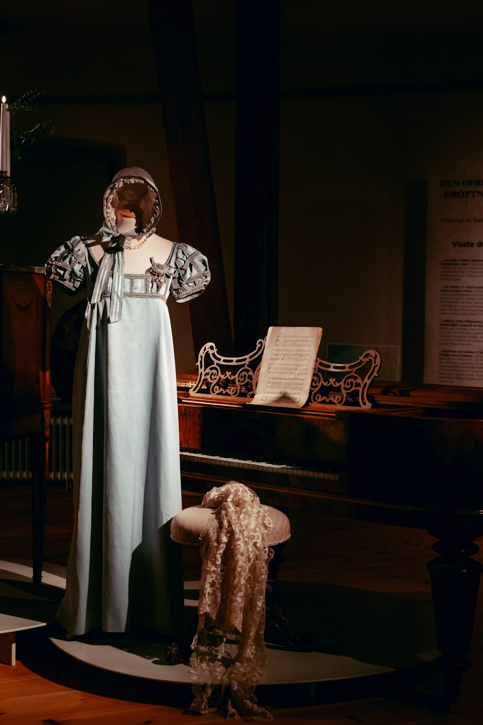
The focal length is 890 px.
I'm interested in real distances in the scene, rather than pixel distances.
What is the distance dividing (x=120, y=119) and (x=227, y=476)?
4081 millimetres

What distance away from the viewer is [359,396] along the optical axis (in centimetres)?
325

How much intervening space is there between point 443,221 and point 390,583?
2.78 meters

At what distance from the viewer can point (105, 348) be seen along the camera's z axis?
3.22 m

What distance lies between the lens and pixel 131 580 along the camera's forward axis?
3.22 m

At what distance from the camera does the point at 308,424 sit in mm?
3299

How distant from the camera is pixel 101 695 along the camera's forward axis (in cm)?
306

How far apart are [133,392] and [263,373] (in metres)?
0.57

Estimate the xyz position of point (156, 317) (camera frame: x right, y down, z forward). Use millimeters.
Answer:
(-311, -165, 3251)

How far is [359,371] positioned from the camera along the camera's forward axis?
602 cm

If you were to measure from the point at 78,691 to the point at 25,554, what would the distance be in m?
1.89

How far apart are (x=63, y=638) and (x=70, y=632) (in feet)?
0.16

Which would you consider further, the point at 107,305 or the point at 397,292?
the point at 397,292

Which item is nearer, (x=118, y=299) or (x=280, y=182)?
(x=118, y=299)

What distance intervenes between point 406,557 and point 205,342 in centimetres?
168

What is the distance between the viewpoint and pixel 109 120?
672 cm

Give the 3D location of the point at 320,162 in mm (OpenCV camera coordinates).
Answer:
(571, -1454, 6485)

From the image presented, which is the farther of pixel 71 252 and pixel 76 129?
pixel 76 129

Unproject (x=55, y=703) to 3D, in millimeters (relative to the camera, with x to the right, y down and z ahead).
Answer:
(-629, 1153, 3004)

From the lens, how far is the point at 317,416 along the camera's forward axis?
3.28 m

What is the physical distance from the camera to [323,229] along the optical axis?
653 centimetres
